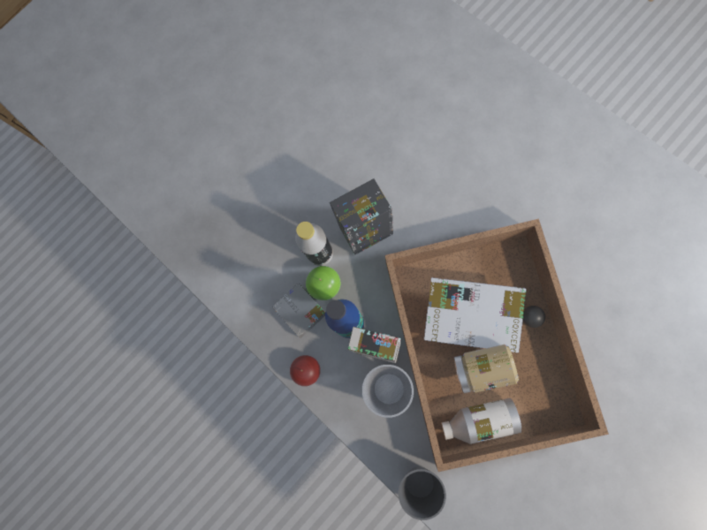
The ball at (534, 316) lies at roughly 0.947 metres from the camera.
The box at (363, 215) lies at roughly 0.891 metres from the camera.
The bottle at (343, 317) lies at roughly 0.816 metres from the camera.
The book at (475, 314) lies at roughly 0.942 metres from the camera.
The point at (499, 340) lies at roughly 0.934 metres from the camera.
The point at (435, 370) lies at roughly 0.984 metres from the camera.
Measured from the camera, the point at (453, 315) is 0.949 metres away.
